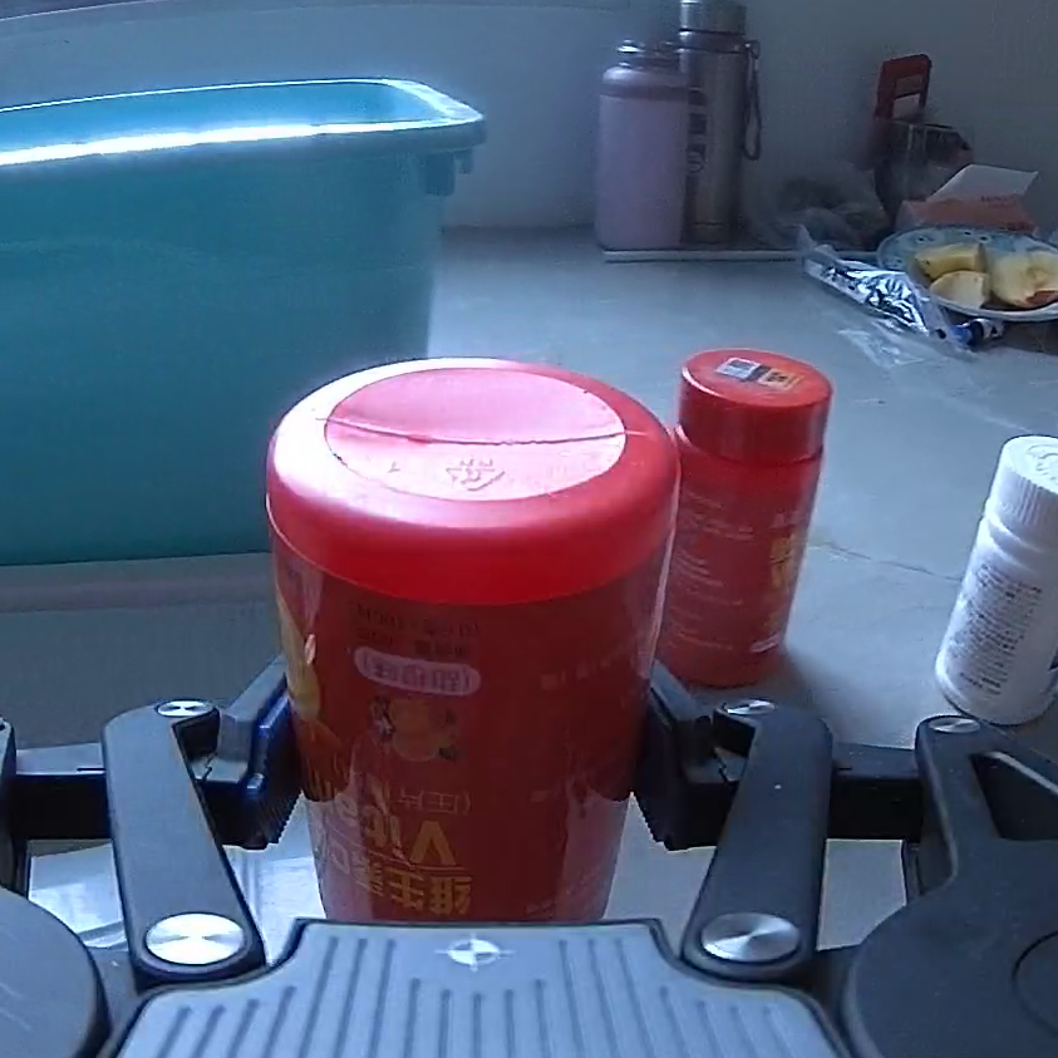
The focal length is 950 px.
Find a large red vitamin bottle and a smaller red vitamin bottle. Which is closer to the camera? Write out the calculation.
Large red vitamin bottle: at (471, 641), depth ≈ 9.4 cm
Smaller red vitamin bottle: at (746, 526), depth ≈ 29.0 cm
Comparison: 9.4 < 29.0
Closer to the camera: large red vitamin bottle
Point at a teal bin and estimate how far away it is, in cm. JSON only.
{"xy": [73, 325], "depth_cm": 30.4}
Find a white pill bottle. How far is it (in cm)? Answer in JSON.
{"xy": [1028, 577], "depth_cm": 26.9}
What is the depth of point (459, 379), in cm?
12.0
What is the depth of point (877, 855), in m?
0.239
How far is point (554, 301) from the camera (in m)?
0.709
